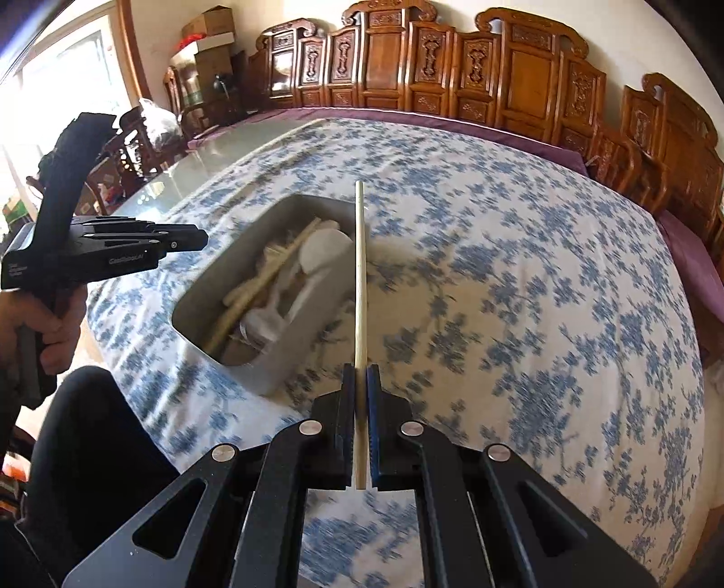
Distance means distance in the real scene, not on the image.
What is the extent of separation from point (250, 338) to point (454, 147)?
549 millimetres

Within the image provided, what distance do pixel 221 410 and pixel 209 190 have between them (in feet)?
1.512

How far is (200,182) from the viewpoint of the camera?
519 millimetres

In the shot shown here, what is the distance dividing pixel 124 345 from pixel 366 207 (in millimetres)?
382

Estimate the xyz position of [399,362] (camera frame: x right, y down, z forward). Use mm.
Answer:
(33, 48, 229)

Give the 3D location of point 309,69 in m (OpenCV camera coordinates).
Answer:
(-0.295, -1.376, 1.172)

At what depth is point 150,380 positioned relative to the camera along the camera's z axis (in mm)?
230

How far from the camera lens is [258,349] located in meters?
0.247

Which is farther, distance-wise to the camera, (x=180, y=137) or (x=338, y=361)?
(x=180, y=137)

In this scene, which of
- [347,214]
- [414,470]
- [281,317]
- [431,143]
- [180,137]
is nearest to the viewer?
[414,470]

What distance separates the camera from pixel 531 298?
0.257 meters

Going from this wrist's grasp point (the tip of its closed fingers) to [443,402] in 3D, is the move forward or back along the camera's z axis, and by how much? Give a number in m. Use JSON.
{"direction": "forward", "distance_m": 0.075}

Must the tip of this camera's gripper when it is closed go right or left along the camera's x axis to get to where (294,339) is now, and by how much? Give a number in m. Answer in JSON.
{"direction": "left", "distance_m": 0.052}

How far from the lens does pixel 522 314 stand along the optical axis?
0.808 ft

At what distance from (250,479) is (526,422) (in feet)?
0.688

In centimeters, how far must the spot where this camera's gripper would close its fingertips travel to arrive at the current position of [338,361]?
10.9

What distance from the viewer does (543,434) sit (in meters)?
0.174

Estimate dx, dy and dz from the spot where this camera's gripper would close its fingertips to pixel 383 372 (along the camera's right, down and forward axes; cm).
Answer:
(1.8, 1.8, 9.6)

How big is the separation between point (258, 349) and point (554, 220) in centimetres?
44.1

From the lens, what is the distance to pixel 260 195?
428 millimetres

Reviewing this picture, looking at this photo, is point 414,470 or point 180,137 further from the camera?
point 180,137

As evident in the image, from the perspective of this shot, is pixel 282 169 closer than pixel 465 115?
Yes

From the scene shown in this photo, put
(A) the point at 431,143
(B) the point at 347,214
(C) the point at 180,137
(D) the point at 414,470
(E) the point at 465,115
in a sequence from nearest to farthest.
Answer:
(D) the point at 414,470, (B) the point at 347,214, (A) the point at 431,143, (E) the point at 465,115, (C) the point at 180,137

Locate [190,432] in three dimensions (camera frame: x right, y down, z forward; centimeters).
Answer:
(-15.2, 11.4, 19.7)

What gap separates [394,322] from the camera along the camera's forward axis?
0.835ft

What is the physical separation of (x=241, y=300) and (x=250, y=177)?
0.341 meters

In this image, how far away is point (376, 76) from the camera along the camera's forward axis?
1.053 m
